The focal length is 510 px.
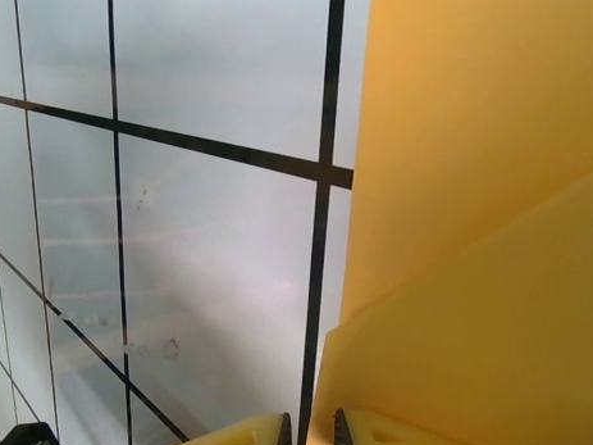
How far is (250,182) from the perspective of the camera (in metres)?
0.12

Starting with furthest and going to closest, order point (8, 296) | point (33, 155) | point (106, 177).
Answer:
1. point (8, 296)
2. point (33, 155)
3. point (106, 177)

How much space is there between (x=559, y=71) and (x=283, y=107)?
59 mm

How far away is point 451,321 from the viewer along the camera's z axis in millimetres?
79

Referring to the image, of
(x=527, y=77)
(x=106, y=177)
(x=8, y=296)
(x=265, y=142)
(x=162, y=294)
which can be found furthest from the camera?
(x=8, y=296)

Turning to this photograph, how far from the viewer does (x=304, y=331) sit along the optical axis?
4.56 inches

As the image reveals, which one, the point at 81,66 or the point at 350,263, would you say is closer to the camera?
the point at 350,263

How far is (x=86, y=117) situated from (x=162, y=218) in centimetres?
6.3

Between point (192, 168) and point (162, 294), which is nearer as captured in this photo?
point (192, 168)

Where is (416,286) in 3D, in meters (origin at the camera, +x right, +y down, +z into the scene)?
(0.020, 0.011, 0.084)

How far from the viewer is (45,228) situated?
0.823 feet

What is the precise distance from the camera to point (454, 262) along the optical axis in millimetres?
79

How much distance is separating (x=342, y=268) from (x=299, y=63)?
4.3 cm

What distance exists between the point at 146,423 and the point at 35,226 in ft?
0.42

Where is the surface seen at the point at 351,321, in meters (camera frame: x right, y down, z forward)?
(0.010, 0.019, 0.095)

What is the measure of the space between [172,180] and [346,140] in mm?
70

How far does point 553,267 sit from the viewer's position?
2.68 inches

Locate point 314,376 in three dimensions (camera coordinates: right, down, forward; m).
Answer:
(0.004, 0.035, 0.115)

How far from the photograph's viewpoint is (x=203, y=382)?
154 millimetres

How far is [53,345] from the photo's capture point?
0.27m

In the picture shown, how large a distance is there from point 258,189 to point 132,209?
7.0 centimetres

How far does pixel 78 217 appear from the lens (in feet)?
0.70

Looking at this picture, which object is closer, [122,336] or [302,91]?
[302,91]
